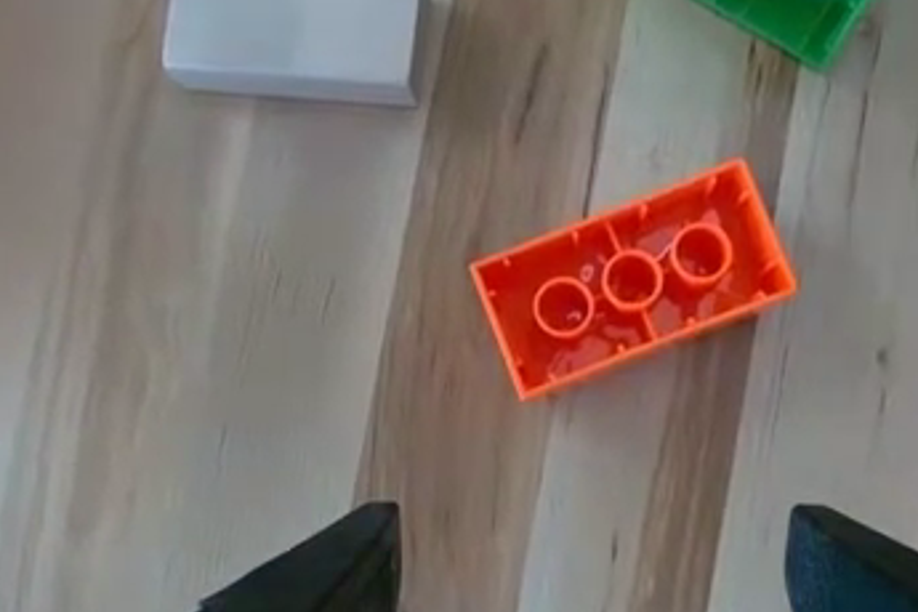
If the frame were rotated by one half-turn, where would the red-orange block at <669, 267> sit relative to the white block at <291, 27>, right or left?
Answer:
left
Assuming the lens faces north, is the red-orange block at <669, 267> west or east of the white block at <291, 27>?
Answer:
east
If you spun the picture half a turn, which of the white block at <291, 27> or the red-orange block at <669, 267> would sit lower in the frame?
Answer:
the white block
